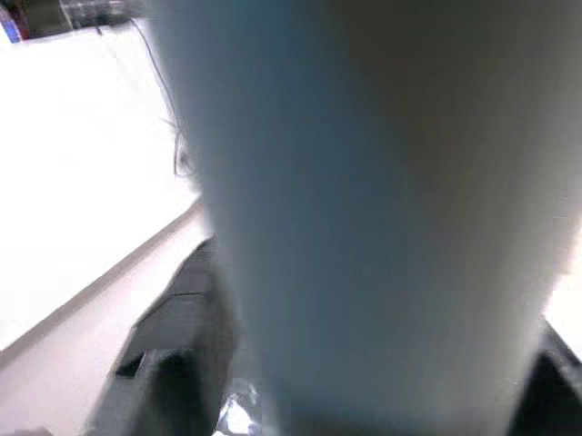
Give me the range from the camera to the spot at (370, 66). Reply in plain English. Around 4cm.
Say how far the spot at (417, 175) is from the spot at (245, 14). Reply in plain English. It's about 3cm.
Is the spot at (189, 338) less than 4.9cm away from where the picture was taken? No.
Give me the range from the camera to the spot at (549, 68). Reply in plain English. I'd estimate 4cm.
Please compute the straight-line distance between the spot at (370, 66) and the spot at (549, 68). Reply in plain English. Close to 2cm.
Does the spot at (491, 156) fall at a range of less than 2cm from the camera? No.
